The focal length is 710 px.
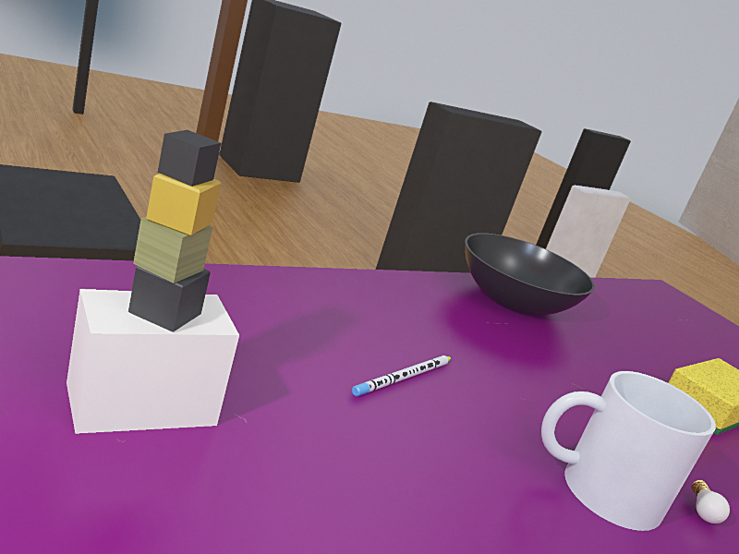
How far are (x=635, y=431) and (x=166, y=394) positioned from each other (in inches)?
12.84

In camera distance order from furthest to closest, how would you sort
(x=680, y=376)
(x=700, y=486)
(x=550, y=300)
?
(x=550, y=300), (x=680, y=376), (x=700, y=486)

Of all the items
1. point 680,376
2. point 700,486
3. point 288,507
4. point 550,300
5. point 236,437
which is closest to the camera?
point 288,507

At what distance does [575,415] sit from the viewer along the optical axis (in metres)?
0.658

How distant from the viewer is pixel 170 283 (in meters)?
0.435

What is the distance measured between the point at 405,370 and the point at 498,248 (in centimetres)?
35.9

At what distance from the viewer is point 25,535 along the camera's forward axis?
36.9 centimetres

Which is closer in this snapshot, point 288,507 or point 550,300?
point 288,507

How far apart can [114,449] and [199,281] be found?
0.388 feet

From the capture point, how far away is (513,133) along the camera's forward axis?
2.607 meters

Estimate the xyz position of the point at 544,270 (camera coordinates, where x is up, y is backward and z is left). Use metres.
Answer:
(0.008, -0.929, -0.230)

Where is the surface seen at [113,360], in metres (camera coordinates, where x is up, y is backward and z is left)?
(-0.051, -0.435, 0.158)

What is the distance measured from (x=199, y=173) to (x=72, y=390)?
173 mm

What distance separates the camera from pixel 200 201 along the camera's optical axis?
16.54 inches

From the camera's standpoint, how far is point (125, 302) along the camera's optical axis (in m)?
0.463

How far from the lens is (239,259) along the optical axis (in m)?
2.574

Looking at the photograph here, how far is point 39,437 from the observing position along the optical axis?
17.17 inches

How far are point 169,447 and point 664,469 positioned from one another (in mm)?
344

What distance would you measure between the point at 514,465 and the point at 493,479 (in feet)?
0.105

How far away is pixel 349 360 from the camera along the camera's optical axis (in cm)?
63.1

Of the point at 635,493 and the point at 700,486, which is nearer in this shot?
the point at 635,493

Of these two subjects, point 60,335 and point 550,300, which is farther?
point 550,300

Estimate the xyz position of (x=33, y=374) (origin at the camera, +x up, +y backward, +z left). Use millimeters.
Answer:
(-67, -489, 232)
